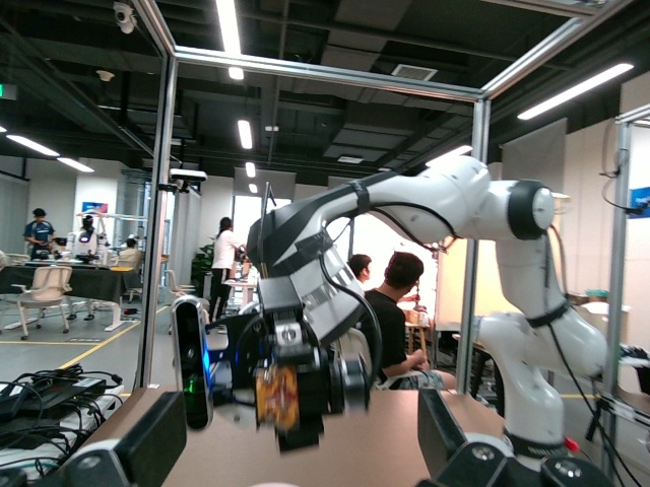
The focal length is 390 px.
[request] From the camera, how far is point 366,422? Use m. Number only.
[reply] 1.214
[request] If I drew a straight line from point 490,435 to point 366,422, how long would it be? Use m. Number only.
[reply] 0.369
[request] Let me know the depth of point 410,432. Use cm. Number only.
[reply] 115.9
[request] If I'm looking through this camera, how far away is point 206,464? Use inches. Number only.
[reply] 35.8
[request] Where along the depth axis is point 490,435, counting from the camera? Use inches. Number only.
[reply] 45.9
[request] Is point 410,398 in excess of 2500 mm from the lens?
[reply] no
